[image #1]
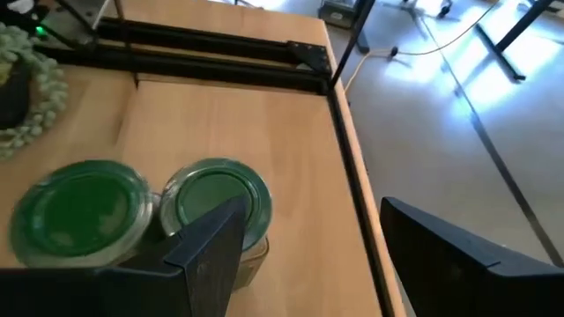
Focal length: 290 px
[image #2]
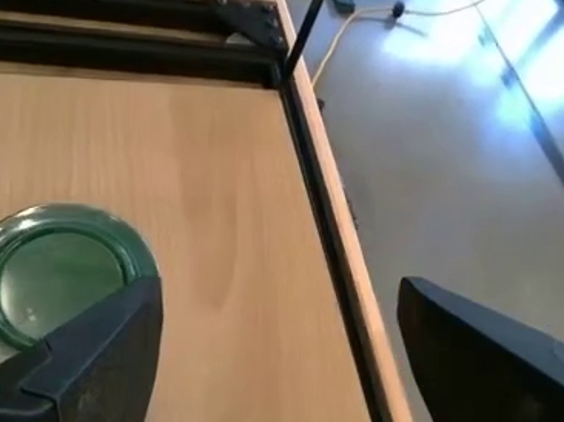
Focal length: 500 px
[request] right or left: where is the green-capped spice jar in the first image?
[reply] left
